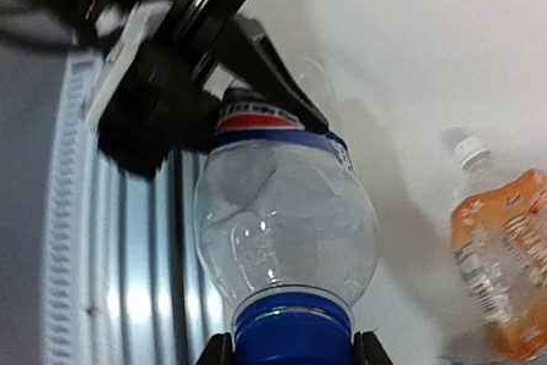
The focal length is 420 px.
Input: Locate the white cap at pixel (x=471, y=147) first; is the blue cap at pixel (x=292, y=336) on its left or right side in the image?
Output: Left.
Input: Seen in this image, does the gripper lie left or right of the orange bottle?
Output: Left.
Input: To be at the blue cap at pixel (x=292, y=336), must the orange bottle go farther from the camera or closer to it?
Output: Closer.
